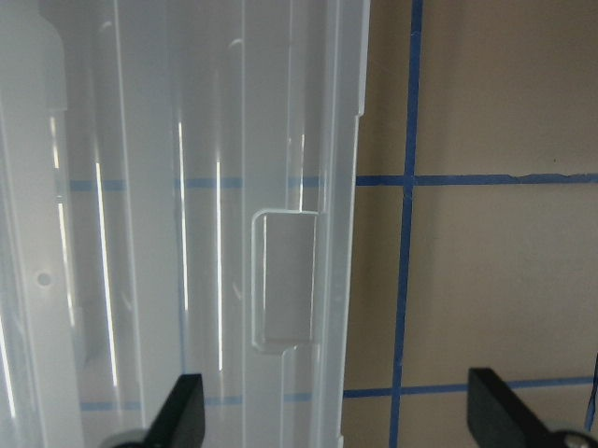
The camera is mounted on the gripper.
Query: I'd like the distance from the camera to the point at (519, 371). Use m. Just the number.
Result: 0.511
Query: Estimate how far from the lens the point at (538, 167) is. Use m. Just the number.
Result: 0.452
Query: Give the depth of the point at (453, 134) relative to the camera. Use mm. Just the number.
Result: 436
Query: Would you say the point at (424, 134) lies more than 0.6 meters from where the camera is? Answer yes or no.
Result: no
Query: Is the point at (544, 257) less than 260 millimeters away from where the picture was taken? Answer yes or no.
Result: no
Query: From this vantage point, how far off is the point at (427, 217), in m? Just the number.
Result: 0.455
